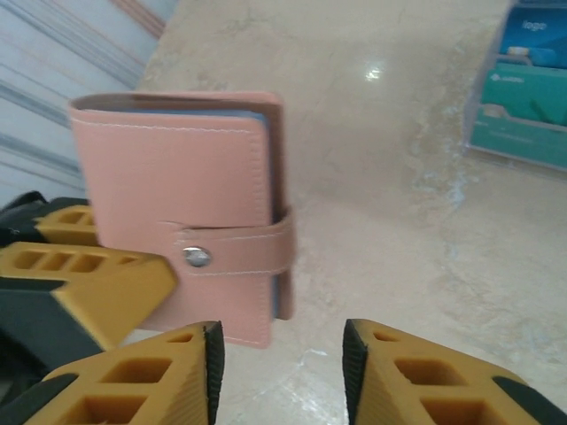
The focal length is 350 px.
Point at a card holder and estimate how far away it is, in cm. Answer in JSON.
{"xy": [177, 204], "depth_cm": 12.1}
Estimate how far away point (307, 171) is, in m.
0.347
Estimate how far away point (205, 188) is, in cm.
11.5
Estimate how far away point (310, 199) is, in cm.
33.6
